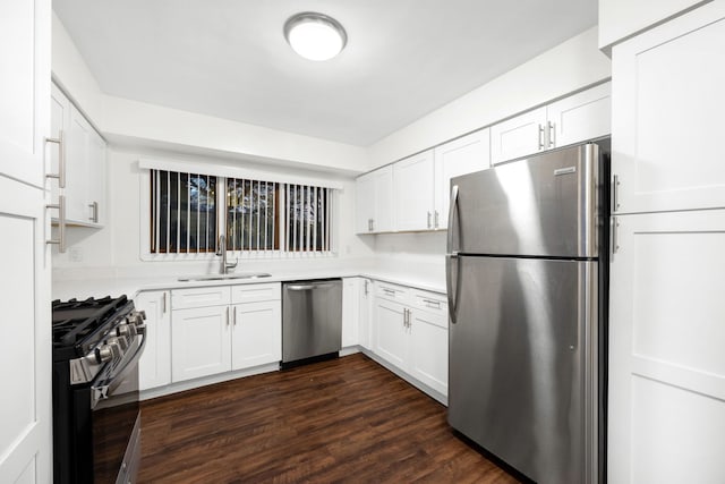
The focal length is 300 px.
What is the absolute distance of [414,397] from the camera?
98.9 inches

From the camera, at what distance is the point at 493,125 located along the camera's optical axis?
227cm

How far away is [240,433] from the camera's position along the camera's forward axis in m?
2.03

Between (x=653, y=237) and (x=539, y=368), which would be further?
(x=539, y=368)

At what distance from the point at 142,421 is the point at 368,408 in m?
1.64

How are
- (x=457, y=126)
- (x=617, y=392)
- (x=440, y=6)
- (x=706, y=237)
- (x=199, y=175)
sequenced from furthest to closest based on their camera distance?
(x=199, y=175) → (x=457, y=126) → (x=440, y=6) → (x=617, y=392) → (x=706, y=237)

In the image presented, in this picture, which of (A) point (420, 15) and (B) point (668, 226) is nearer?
(B) point (668, 226)

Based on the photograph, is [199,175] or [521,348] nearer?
[521,348]

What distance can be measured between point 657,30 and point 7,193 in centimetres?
221

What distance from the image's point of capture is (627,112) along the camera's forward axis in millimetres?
1320

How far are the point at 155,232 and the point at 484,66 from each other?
3199 millimetres

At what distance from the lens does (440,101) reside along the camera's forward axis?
2615 mm

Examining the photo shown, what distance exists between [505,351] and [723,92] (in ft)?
4.55

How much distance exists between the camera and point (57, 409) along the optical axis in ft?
2.86

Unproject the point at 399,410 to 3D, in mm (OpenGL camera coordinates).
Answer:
(280, -1284, -2303)

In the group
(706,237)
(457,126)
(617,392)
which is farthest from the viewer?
(457,126)

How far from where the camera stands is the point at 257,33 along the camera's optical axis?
69.8 inches

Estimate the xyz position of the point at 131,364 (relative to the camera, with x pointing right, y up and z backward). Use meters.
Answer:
(-0.99, -0.52, -1.30)

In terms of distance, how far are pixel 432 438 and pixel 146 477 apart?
5.45 feet

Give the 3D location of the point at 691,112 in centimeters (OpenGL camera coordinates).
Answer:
(127, 50, -117)

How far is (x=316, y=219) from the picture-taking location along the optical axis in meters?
3.84

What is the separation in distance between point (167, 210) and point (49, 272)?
244 cm

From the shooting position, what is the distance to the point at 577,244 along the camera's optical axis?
1382 millimetres
